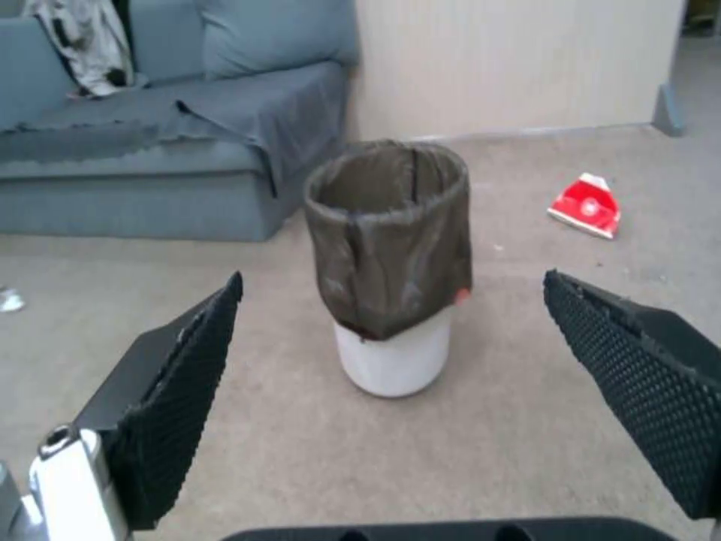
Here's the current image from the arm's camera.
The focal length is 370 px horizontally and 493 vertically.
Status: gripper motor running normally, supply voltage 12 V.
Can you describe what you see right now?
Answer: I see a white bin with a dark liner standing on a greyish floor between my gripper fingers, with a blue-grey sofa behind it and a red-and-white piece of litter off to the right.
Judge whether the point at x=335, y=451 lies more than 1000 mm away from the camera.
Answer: no
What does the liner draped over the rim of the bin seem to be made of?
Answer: Thin dark plastic
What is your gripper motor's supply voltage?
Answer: My gripper motor's supply voltage is 12 V.
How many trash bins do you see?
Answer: I see one trash bin.
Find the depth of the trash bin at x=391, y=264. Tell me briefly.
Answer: Close to 441 mm.
